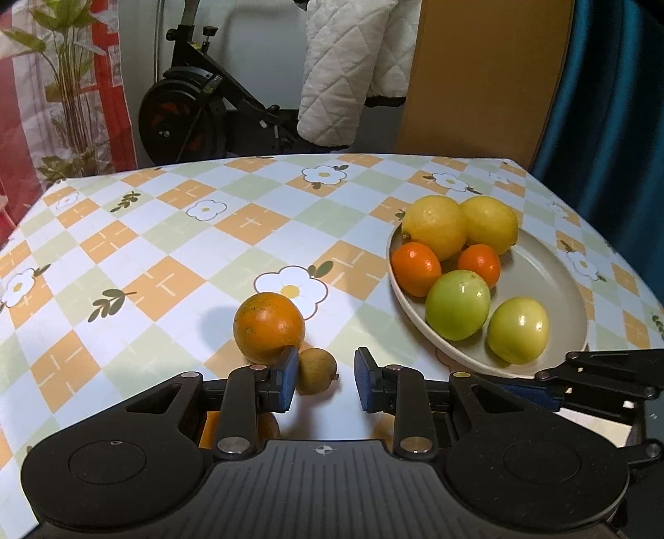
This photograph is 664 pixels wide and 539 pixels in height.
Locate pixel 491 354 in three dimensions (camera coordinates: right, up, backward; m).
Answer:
(0.120, -0.053, -0.197)

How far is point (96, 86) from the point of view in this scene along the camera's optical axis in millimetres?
587

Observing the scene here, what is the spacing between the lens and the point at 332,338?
0.209m

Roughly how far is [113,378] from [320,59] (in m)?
0.777

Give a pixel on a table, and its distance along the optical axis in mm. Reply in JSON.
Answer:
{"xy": [166, 232], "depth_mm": 276}

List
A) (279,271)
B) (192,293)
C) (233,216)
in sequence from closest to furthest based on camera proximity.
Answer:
(192,293), (279,271), (233,216)

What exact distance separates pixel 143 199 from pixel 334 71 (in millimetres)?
558

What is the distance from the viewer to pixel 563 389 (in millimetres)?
113

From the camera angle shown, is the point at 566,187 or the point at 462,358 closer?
the point at 462,358

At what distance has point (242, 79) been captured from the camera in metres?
1.102

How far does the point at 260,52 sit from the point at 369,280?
1247 millimetres

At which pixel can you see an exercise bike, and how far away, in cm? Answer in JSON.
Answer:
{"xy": [199, 104], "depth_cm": 91.0}

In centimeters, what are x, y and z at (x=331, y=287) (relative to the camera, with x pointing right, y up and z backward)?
(0.5, -0.5, -24.1)

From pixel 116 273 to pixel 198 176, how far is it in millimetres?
183

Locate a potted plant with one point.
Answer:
(69,91)

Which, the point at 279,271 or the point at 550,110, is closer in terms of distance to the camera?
the point at 279,271

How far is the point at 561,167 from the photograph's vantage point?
0.483m

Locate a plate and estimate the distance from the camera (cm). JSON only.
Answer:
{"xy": [552, 290], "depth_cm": 24.1}

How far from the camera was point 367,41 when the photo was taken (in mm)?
559

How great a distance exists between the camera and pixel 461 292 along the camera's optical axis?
18.5 centimetres

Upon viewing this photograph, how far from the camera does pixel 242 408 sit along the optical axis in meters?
0.076
